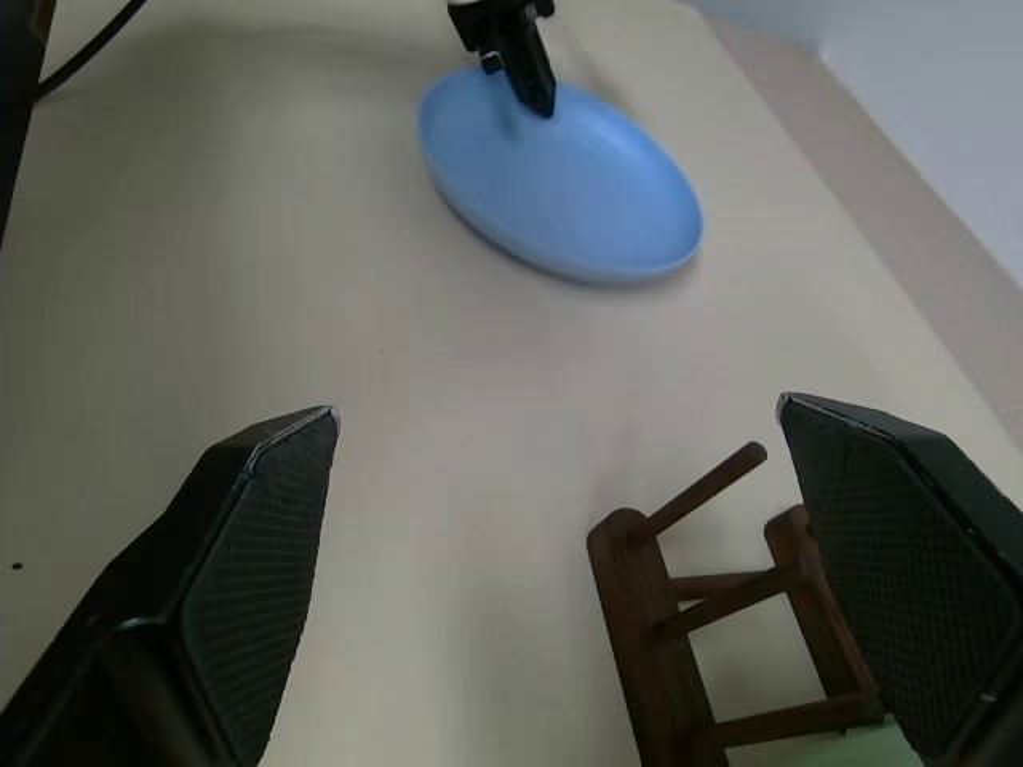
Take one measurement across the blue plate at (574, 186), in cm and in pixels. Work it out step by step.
Real span ≈ 18.3 cm
Edges: (420, 109), (696, 247)
Apparent span = √((696 - 420)² + (247 - 109)²) = 309 px
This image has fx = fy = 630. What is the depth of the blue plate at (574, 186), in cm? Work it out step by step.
Distance from the camera = focal length · real span / apparent span = 630 · 18.3 / 309 = 37.3 cm
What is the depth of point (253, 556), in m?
0.069
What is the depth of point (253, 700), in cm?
6.8
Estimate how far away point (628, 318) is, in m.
0.357
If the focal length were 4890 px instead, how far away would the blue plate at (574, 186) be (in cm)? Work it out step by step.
Distance from the camera = focal length · real span / apparent span = 4890 · 18.3 / 309 = 289.6 cm
